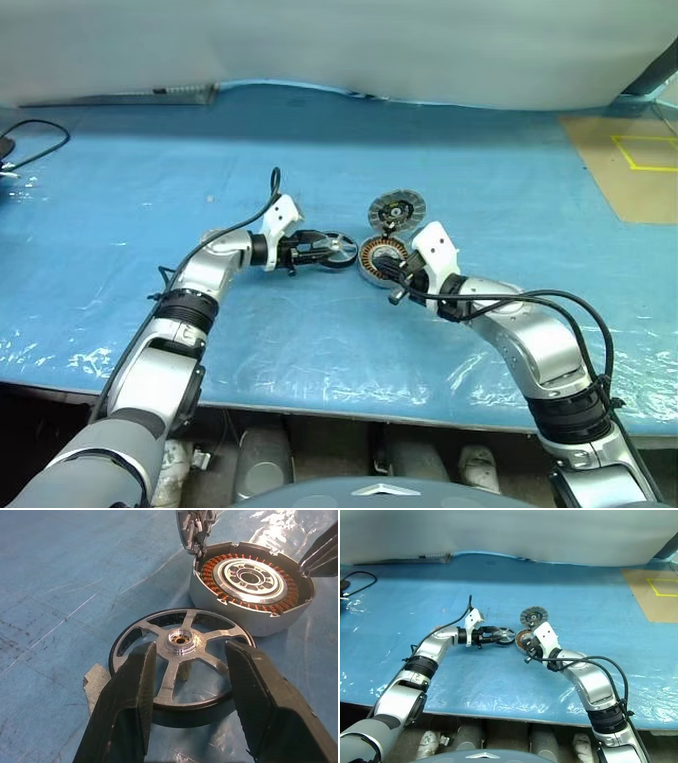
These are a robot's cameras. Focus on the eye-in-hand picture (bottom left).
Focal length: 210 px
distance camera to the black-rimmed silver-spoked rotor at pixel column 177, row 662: 4.2 inches
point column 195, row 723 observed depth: 3.6 inches
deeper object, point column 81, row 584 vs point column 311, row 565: point column 81, row 584
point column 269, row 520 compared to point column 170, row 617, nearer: point column 170, row 617
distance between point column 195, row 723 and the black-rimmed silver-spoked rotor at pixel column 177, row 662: 1.2 inches
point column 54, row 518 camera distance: 10.0 inches
